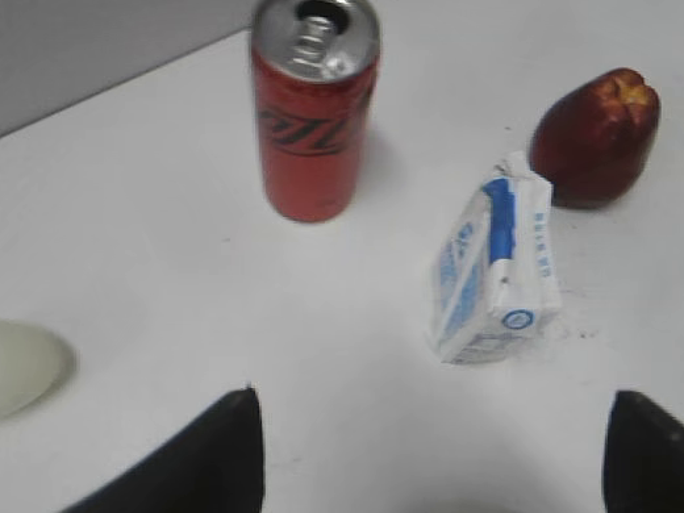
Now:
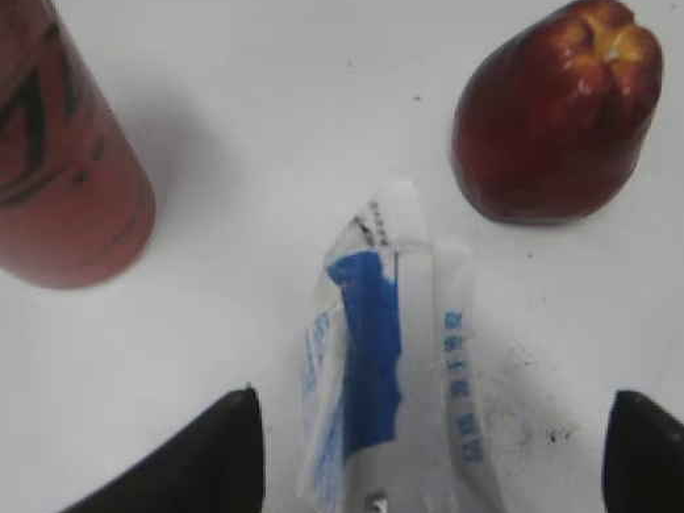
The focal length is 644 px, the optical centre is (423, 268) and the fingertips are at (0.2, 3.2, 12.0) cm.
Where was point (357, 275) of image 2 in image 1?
[497, 189]
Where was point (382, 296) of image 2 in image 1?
[507, 200]
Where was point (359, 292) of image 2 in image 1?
[496, 198]
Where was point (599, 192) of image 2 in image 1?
[619, 185]
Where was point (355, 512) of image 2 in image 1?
[491, 286]
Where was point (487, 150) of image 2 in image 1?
[551, 157]
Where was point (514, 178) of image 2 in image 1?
[568, 173]
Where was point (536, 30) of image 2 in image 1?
[587, 86]
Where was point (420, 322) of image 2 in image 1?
[525, 209]
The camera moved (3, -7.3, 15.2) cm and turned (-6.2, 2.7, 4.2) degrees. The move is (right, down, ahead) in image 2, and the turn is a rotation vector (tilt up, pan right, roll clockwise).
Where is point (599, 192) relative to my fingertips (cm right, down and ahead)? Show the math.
Match in image 1: (619, 185)
Lens distortion: small
Without the rotation = (619, 185) rotated by (6.2, -2.7, -4.2) degrees = (581, 101)
Parallax in y = 101 - 192 = -91 px
Pixels from centre = 101 - 268 = -167 px
Depth = (focal length × move down - pixels from centre × move ahead) / parallax = (644 × (-7.3) - (-167) × 15.2) / (-91) = (-4701.2 - (-2538.4)) / (-91) = -2162.8 / (-91) = 23.8 cm
Right of the camera = (x - centre x) × depth / focal length = (599 - 423) × 23.8 / 644 = 6.5 cm
Down from the camera = (y - centre y) × depth / focal length = (192 - 268) × 23.8 / 644 = -2.8 cm
Offset = (right, down, depth) - fingertips = (6.5, -2.8, 23.8) - (0.2, 3.2, 12.0) = (6.3, -6.0, 11.8) cm
Between the fingers? no
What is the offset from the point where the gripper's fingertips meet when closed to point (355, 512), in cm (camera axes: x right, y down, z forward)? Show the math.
Match in image 1: (491, 286)
Lens distortion: small
Without the rotation = (491, 286) rotated by (6.2, -2.7, -4.2) degrees = (459, 212)
Parallax in y = 212 - 512 = -300 px
Pixels from centre = 212 - 268 = -56 px
Depth = (focal length × move down - pixels from centre × move ahead) / parallax = (644 × (-7.3) - (-56) × 15.2) / (-300) = (-4701.2 - (-851.2)) / (-300) = -3850 / (-300) = 12.8 cm
Right of the camera = (x - centre x) × depth / focal length = (355 - 423) × 12.8 / 644 = -1.4 cm
Down from the camera = (y - centre y) × depth / focal length = (512 - 268) × 12.8 / 644 = 4.8 cm
Offset = (right, down, depth) - fingertips = (-1.4, 4.8, 12.8) - (0.2, 3.2, 12.0) = (-1.6, 1.6, 0.8) cm
Between the fingers? maybe
